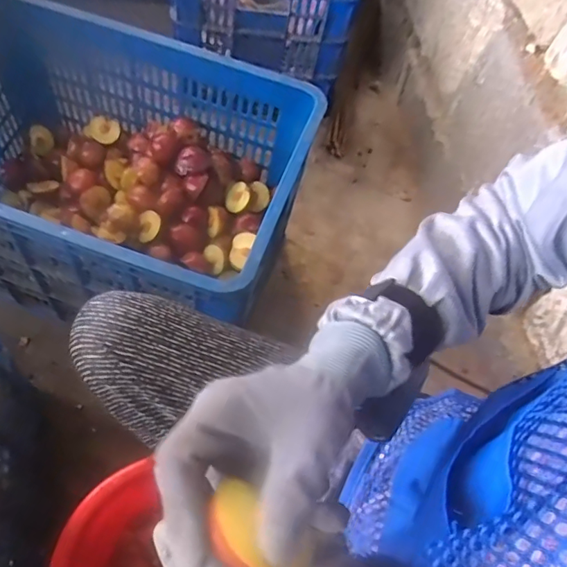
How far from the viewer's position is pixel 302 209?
3.392 feet

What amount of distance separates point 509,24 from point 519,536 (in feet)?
2.69

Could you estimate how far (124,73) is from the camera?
0.83m

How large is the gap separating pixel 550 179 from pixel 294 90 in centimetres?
51.1

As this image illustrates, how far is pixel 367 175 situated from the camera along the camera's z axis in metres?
1.10

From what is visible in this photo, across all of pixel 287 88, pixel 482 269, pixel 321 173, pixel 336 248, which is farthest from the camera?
pixel 321 173

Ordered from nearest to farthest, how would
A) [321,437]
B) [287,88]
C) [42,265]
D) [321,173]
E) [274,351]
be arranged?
[321,437] → [274,351] → [42,265] → [287,88] → [321,173]

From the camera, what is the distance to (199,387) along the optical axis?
39.8 cm

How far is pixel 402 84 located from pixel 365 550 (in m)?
1.03

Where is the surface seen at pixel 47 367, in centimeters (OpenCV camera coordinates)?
(-40.0, 14.1, 78.7)

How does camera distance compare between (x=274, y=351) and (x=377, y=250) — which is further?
(x=377, y=250)

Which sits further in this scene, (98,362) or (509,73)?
(509,73)

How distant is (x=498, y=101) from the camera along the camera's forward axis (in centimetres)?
84.4

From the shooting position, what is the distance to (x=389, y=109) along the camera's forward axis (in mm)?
1211

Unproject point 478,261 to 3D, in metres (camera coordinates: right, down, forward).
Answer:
(0.117, -0.010, 0.333)

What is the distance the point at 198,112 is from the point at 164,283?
0.37 meters

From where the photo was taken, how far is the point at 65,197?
0.85m

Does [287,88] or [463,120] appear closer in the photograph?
[287,88]

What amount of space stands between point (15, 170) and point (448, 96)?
2.586ft

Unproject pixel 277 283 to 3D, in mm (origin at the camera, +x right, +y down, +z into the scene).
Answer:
(-16, 6, 936)

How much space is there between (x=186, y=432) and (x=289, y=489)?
0.05m

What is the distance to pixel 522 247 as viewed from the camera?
1.125ft

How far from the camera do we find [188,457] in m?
0.21
